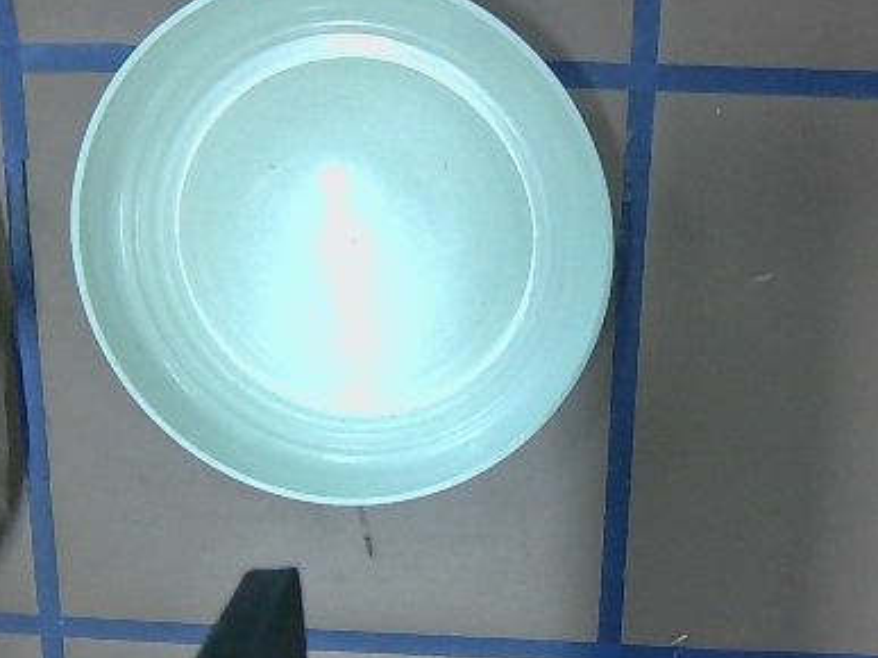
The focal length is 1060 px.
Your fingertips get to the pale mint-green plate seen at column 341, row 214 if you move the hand 94 mm to the left, 33 mm up and 252 mm forward.
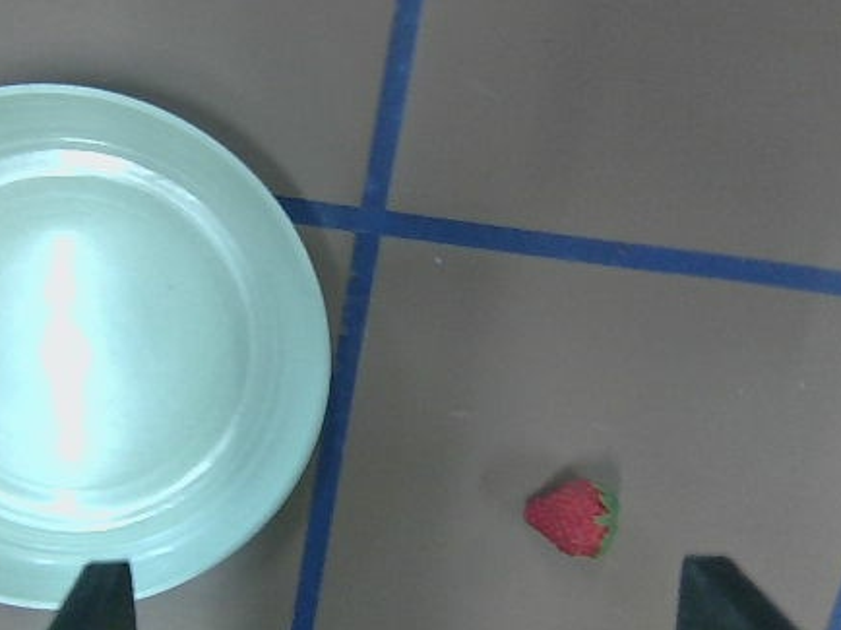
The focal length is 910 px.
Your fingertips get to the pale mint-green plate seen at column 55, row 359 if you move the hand 125 mm to the left, 1 mm up and 192 mm forward.
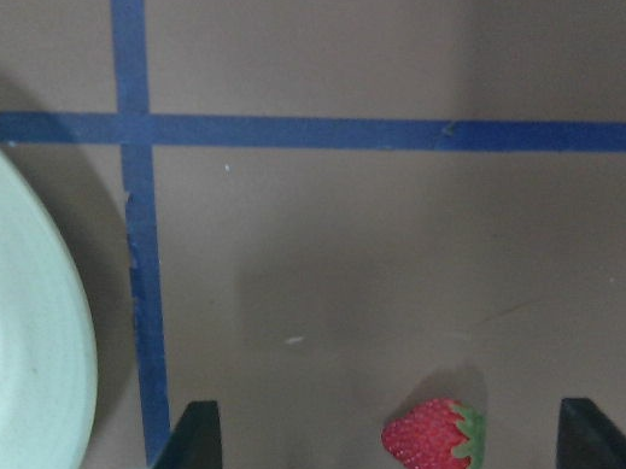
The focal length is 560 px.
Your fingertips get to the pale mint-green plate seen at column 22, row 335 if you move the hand 119 mm to the left, 15 mm up and 27 mm forward.
